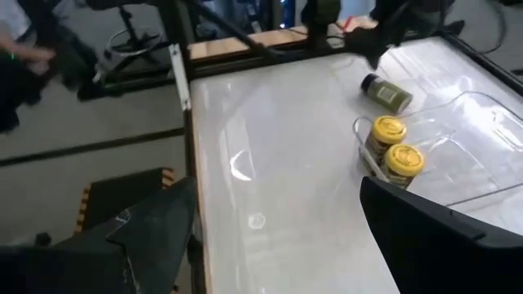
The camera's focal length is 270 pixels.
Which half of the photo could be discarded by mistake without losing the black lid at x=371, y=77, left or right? left
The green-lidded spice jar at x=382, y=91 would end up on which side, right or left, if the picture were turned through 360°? right
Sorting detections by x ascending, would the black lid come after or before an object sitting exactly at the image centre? after
